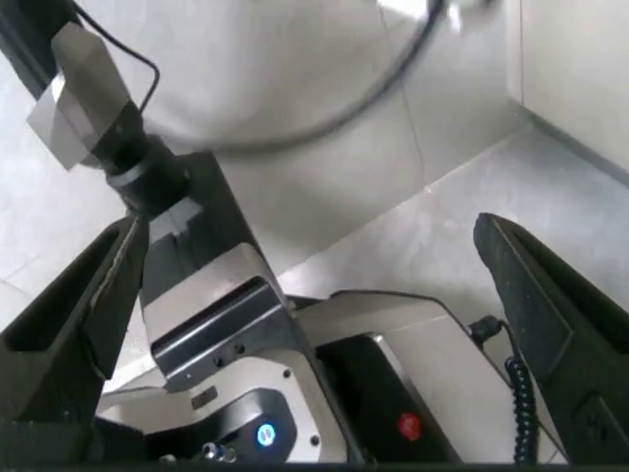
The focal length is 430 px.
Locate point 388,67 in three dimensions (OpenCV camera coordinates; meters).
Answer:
(0.122, -0.284, 0.735)

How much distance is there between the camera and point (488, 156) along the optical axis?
951 millimetres

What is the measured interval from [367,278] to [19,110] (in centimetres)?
67.1

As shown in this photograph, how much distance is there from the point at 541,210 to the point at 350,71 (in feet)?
1.460

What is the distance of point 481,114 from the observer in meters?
0.886

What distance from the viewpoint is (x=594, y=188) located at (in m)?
0.822

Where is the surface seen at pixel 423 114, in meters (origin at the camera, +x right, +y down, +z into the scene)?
(0.204, -0.230, 0.833)

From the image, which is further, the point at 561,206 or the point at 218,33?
the point at 561,206

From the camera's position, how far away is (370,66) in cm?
72.0

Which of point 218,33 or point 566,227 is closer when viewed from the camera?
point 218,33

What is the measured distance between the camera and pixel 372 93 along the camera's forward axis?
0.761 m

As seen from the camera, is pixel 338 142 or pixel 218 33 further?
pixel 338 142

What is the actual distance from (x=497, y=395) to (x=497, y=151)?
514 mm

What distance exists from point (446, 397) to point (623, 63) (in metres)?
0.530

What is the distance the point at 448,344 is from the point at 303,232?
370 mm

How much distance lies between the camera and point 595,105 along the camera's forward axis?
27.28 inches

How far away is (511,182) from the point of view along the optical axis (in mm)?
895

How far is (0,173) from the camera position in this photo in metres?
0.588

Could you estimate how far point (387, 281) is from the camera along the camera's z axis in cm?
88.4

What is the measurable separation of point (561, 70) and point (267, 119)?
0.475 m

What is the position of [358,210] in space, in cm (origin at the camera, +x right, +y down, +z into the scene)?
(9.2, -5.6, 95.0)
